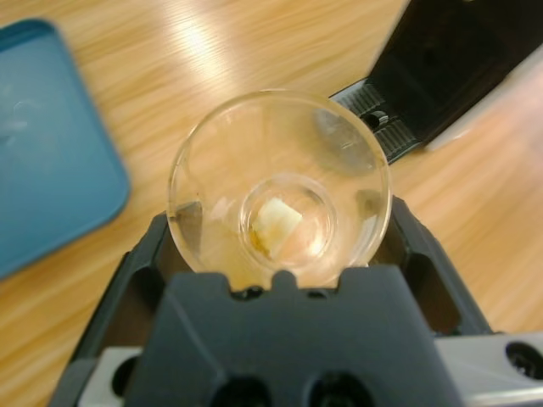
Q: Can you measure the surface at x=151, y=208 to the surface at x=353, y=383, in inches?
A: Somewhere around 8.5 in.
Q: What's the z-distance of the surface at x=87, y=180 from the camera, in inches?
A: Around 8.4 in.
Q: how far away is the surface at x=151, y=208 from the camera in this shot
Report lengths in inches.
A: It's 8.5 in away.
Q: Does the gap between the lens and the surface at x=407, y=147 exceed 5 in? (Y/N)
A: Y
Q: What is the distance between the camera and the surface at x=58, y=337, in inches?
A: Maybe 7.2 in.
